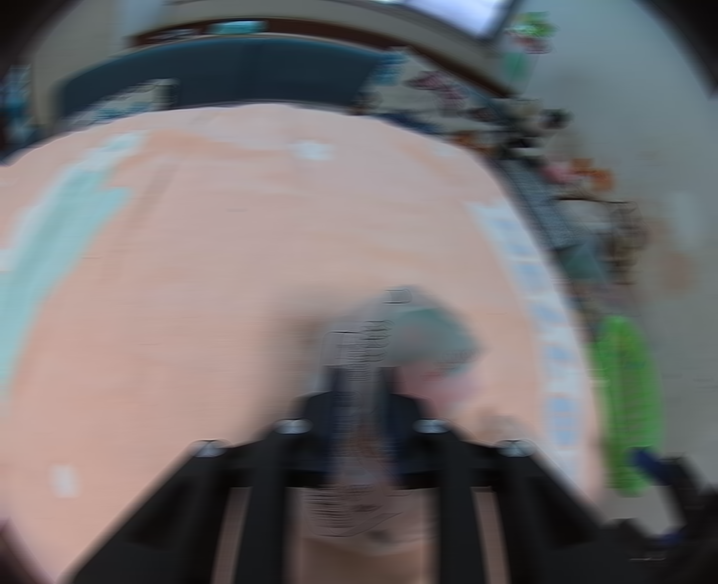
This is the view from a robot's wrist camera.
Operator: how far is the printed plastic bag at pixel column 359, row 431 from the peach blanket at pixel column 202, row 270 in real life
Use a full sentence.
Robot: The printed plastic bag at pixel column 359, row 431 lies at a distance from the peach blanket at pixel column 202, row 270 of about 13.3 cm.
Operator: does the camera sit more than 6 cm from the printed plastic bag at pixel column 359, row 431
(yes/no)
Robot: yes
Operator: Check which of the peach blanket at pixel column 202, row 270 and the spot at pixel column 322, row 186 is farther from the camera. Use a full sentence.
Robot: Given the peach blanket at pixel column 202, row 270 and the spot at pixel column 322, row 186, the farther one from the lens is the spot at pixel column 322, row 186.
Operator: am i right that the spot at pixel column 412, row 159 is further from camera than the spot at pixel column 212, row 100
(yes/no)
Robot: no
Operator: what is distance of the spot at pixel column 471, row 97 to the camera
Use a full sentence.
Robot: The spot at pixel column 471, row 97 lies at roughly 79.4 cm from the camera.
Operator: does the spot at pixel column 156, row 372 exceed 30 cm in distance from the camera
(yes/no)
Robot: no
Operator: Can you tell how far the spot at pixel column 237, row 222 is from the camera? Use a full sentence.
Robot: The z-distance from the camera to the spot at pixel column 237, row 222 is 18.0 cm.
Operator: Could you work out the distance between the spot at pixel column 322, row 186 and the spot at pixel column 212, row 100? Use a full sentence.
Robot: The actual distance between the spot at pixel column 322, row 186 and the spot at pixel column 212, row 100 is close to 98.2 cm.
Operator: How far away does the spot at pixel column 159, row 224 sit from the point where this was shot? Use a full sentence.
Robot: From the viewpoint of this photo, the spot at pixel column 159, row 224 is 16.0 cm away.
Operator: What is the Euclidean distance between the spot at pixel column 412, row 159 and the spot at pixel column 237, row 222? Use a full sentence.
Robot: The direct distance between the spot at pixel column 412, row 159 and the spot at pixel column 237, row 222 works out to 22.9 cm.
